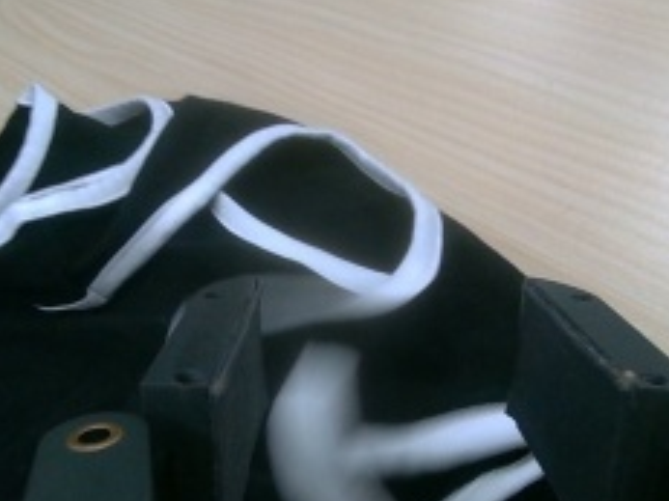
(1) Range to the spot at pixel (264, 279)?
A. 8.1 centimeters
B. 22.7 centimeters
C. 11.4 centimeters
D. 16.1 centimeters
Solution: B. 22.7 centimeters
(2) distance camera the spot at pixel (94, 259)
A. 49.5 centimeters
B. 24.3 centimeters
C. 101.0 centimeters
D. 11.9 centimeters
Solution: B. 24.3 centimeters
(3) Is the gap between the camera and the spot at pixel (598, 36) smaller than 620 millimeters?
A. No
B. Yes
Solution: B. Yes
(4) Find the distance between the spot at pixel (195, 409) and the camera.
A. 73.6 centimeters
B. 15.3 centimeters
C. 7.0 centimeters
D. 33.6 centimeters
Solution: C. 7.0 centimeters
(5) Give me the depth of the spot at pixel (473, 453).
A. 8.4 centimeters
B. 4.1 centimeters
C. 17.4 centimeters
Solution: C. 17.4 centimeters
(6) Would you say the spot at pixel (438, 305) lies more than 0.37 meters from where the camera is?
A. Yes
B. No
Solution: B. No
